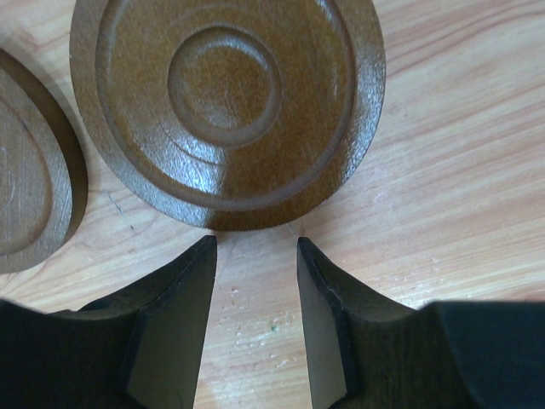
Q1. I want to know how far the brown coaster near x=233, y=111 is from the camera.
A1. about 12.0 centimetres

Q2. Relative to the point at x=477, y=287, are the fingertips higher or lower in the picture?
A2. higher

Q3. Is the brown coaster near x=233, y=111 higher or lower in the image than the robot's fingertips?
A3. higher

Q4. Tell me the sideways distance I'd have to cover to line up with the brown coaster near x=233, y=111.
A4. left: 0.7 centimetres

